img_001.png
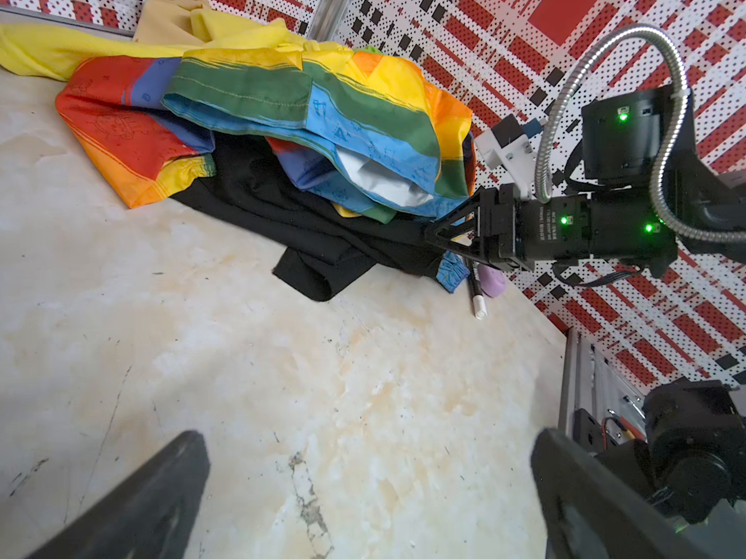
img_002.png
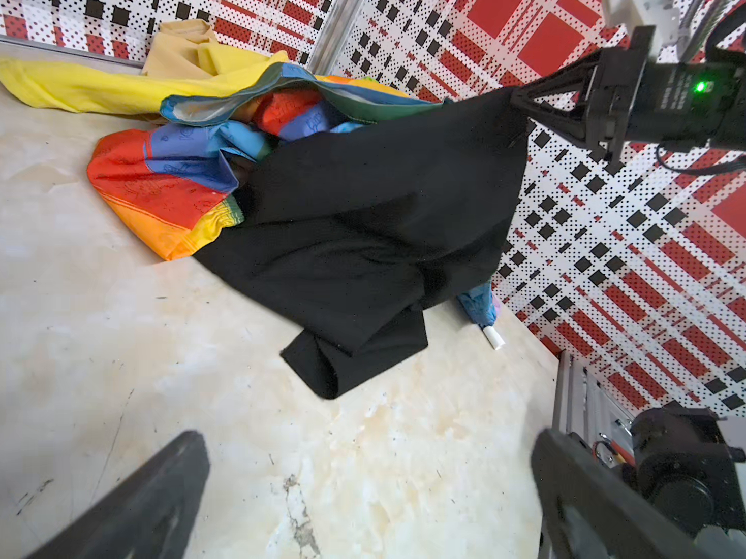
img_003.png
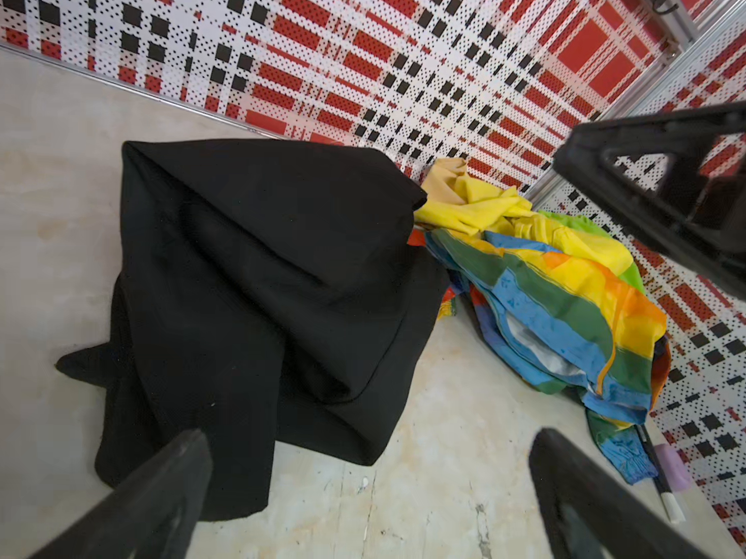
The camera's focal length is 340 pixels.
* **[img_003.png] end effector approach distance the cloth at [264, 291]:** 13.9cm
